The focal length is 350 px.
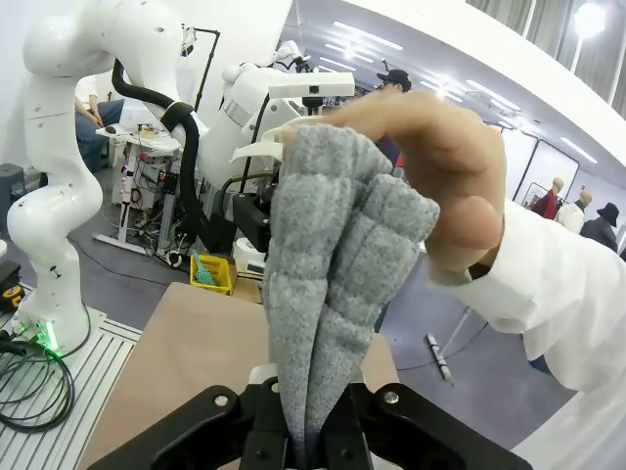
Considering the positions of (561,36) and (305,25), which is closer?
(561,36)

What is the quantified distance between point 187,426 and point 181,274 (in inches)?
95.25

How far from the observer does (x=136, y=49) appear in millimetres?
396

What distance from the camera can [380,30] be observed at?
4006 millimetres

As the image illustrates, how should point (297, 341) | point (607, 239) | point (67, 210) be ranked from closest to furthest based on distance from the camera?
point (297, 341) → point (67, 210) → point (607, 239)

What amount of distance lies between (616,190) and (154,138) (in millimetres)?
6610

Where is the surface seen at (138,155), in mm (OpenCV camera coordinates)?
(-1135, -575, 2060)

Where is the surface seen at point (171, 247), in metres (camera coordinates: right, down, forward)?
(-1.017, 0.023, 2.408)

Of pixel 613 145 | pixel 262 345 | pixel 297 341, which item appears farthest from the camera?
pixel 613 145

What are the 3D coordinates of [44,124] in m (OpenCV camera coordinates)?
(-0.480, -0.212, 0.477)

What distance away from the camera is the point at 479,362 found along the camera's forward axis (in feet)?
8.027

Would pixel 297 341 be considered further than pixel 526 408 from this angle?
No

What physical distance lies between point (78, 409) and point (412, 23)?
4.181m

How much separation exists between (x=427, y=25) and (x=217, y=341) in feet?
12.905

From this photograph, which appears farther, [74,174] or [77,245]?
[77,245]

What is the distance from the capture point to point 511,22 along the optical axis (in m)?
3.074

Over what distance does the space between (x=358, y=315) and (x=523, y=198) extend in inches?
215.13

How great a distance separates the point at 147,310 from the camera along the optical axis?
189.2 centimetres

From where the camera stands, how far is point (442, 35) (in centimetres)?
330.2

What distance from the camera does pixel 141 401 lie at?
518 mm

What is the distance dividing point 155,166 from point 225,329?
2.259 m

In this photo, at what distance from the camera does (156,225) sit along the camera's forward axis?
2623mm

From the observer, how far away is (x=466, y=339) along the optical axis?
2.729 m
